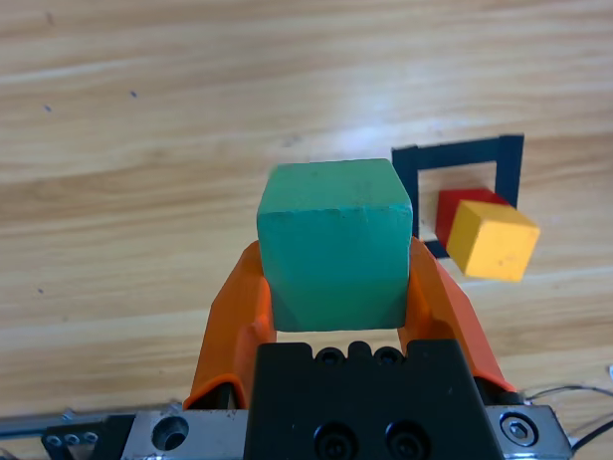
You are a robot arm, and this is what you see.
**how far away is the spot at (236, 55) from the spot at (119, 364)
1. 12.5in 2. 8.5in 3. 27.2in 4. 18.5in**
1

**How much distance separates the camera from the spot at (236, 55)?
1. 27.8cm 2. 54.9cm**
1

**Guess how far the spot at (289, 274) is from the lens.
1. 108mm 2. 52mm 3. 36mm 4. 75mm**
1

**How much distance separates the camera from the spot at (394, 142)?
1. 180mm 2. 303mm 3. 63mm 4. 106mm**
2

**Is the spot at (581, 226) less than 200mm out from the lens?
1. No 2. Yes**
1

